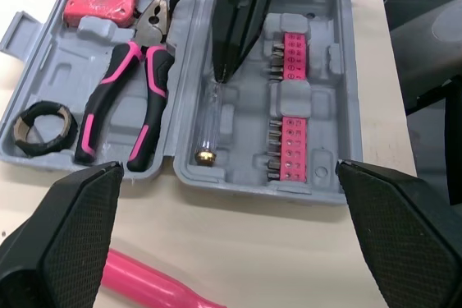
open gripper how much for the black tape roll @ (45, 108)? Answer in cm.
4.3 centimeters
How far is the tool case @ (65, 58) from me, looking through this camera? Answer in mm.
263 millimeters
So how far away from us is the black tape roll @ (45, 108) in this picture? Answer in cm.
23.6 centimeters
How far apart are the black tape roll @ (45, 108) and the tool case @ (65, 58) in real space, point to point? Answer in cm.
5.1 centimeters
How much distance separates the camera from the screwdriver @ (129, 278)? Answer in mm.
191 millimeters
